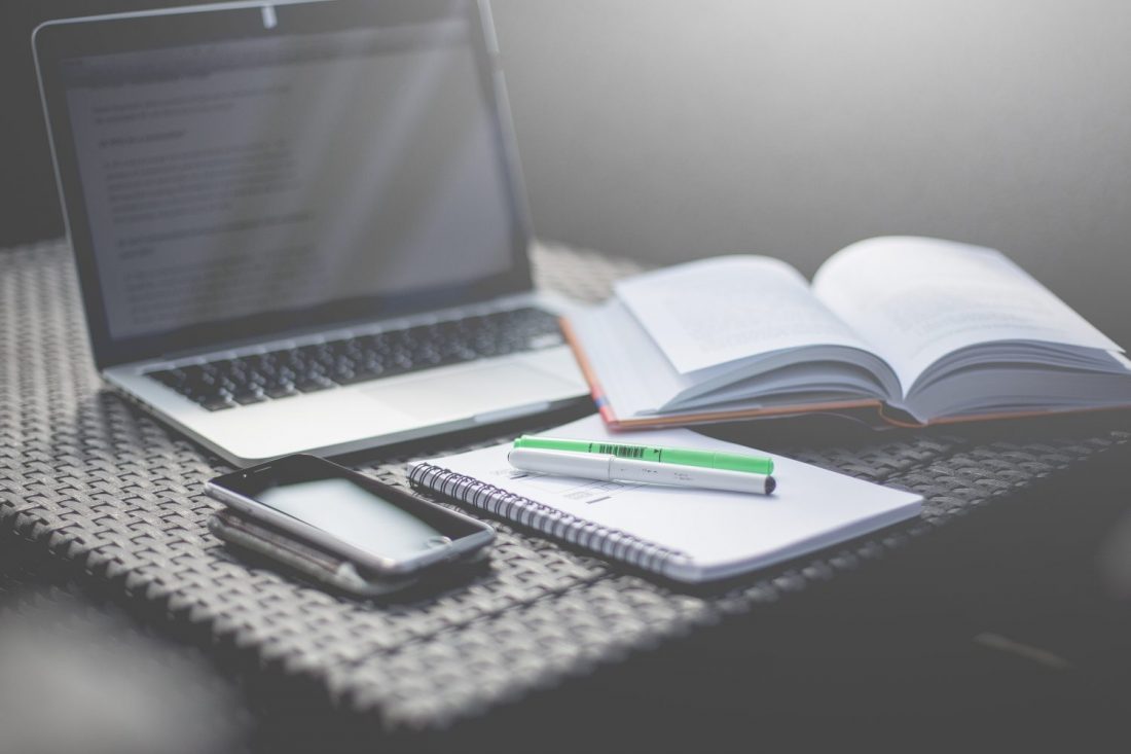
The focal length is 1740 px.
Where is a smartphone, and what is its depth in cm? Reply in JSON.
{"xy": [352, 514], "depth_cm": 72.0}
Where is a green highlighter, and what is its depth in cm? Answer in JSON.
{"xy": [655, 453], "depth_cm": 75.9}
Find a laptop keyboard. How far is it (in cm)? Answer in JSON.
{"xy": [360, 359], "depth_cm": 92.9}
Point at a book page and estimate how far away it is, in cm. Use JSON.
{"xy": [942, 300], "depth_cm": 87.5}
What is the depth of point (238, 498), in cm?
72.7
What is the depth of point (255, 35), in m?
0.968
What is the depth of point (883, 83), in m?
1.095
